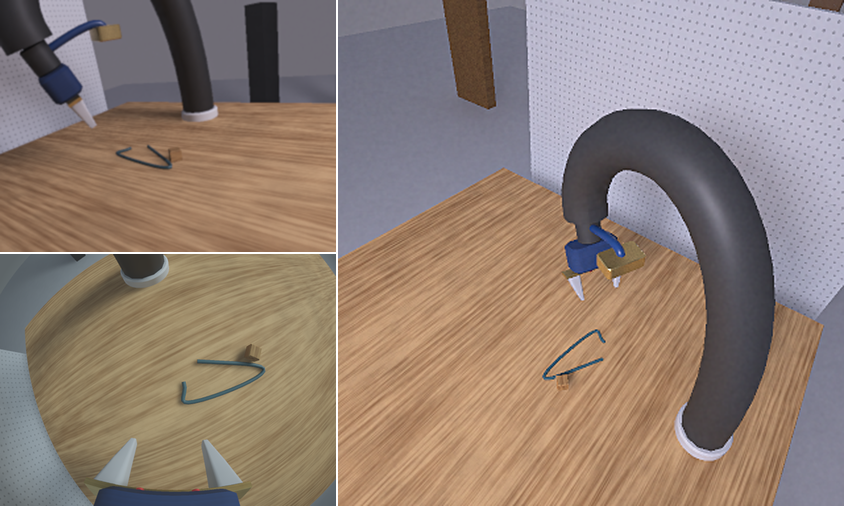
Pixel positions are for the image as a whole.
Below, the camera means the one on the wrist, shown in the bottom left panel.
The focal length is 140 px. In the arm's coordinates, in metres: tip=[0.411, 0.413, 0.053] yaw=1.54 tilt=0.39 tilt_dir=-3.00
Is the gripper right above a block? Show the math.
Block: at (252, 353)
Going straight down, the gripper lands at: (173, 423)
Gap right in the picture ≈ 0.115 m
Gap up in the picture ≈ 0.105 m
Picture right, in the arm's axes = (cos(yaw), sin(yaw)) = (cos(1.54), sin(1.54)) = (0.031, 1.000)
Picture up, in the arm's axes = (-sin(yaw), cos(yaw)) = (-1.000, 0.031)
Move = gap right · picture right + gap up · picture up = 0.115 · (0.031, 1.000) + 0.105 · (-1.000, 0.031) = (-0.101, 0.118) m
New position = tip + move = (0.411, 0.413) + (-0.101, 0.118) = (0.310, 0.531) m
Length of the move = √((-0.101)² + 0.118²) = 0.155 m
Lined up (within 0.02 m)? 0.155 ≥ 0.02, so no
